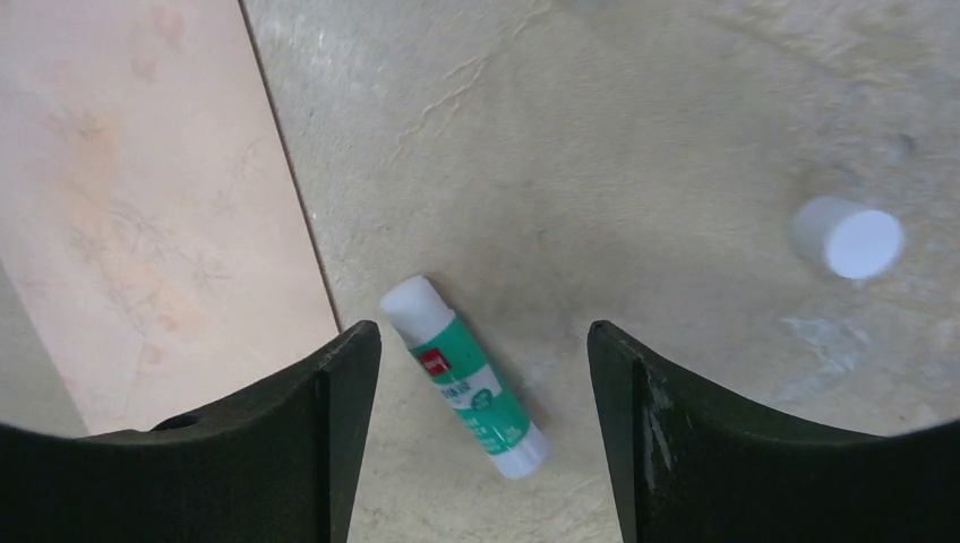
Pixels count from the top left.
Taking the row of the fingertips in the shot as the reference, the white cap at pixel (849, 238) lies above it.
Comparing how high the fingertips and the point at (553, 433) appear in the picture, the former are higher.
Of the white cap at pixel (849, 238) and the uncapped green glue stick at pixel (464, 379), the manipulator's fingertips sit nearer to the uncapped green glue stick.
